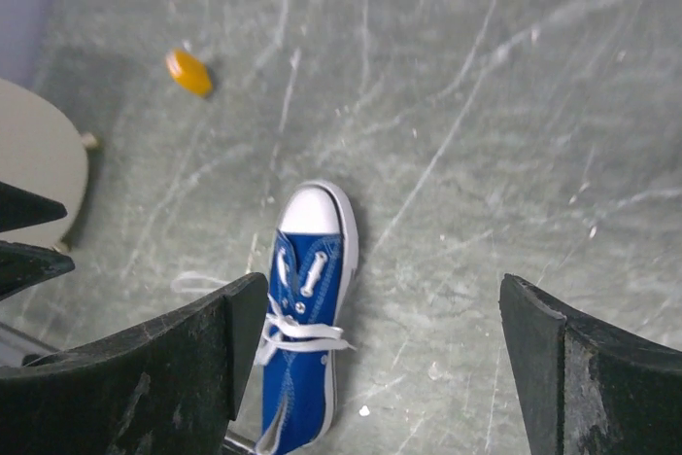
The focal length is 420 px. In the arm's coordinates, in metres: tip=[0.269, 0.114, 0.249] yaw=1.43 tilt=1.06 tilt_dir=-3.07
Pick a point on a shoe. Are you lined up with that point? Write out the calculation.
Shoe: at (315, 240)
Where the gripper would land, going straight down: (490, 290)
Error right in the picture ≈ -0.153 m
Error up in the picture ≈ 0.046 m
Picture right, in the arm's axes = (cos(yaw), sin(yaw)) = (cos(1.43), sin(1.43)) = (0.140, 0.990)
Picture up, in the arm's axes = (-sin(yaw), cos(yaw)) = (-0.990, 0.140)
Move = error right × picture right + error up × picture up = -0.153 × (0.140, 0.990) + 0.046 × (-0.990, 0.140) = (-0.067, -0.145) m
Goal = tip + move = (0.269, 0.114) + (-0.067, -0.145) = (0.202, -0.031) m
Distance to move = √((-0.067)² + (-0.145)²) = 0.160 m
Lined up (within 0.02 m)? 0.160 ≥ 0.02, so no
